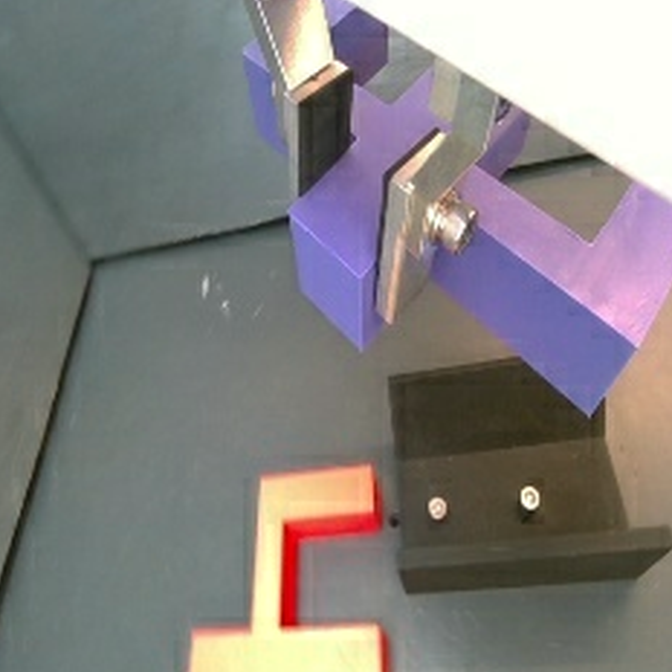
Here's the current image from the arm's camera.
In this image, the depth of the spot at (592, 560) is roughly 209 mm.
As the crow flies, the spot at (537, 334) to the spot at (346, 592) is 173 mm.
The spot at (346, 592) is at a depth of 261 mm.
